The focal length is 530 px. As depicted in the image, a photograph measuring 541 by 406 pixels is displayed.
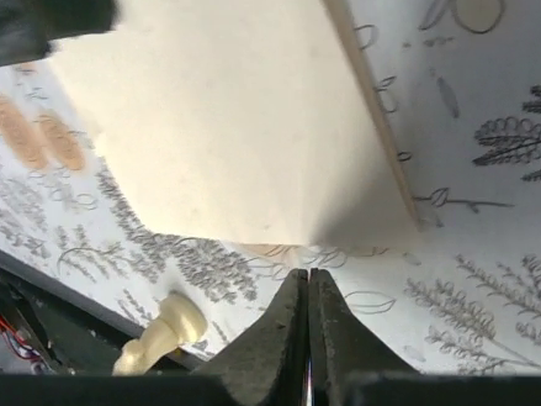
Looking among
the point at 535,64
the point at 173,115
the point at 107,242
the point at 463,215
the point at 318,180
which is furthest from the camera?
the point at 107,242

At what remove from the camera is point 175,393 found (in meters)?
0.033

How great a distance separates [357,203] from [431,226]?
0.020 meters

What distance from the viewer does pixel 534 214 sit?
0.104 metres

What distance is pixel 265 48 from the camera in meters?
0.127

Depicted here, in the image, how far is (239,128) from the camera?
0.487 feet

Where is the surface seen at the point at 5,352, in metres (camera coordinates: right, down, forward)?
(-0.277, 0.157, 0.576)

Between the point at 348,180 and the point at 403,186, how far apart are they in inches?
0.59

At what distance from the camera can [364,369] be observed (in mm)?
77

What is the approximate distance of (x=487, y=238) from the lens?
0.116m

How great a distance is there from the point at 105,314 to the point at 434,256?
26.6cm

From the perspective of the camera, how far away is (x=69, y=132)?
8.82 inches

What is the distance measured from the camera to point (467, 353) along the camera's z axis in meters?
0.140

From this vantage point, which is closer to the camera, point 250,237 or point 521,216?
point 521,216

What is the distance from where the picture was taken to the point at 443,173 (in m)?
0.114

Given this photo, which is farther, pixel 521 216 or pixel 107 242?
pixel 107 242

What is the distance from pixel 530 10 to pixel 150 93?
0.375ft

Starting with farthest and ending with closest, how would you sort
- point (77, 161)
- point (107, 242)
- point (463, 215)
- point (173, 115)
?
point (107, 242) → point (77, 161) → point (173, 115) → point (463, 215)

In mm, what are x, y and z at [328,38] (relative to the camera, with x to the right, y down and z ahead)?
(13, -35, 113)

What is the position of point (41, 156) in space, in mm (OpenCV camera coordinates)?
(-106, -22, 257)

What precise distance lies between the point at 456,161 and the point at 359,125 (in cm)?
2.3

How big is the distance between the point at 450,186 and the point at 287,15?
52 mm
